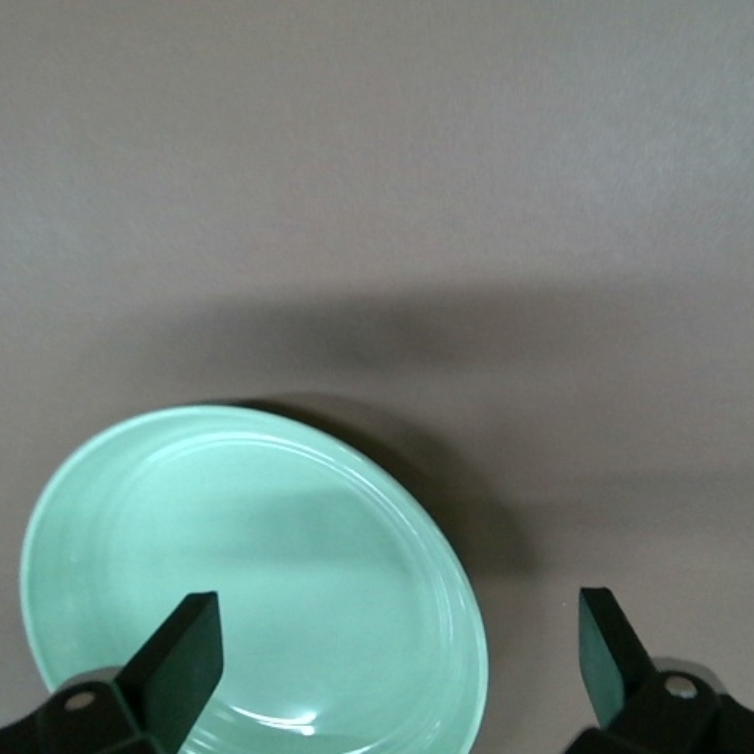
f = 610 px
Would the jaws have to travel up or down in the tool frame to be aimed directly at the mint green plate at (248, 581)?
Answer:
down
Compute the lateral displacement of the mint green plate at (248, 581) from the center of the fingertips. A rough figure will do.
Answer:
7 cm to the left
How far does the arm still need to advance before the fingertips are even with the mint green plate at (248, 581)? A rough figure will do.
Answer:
9 cm
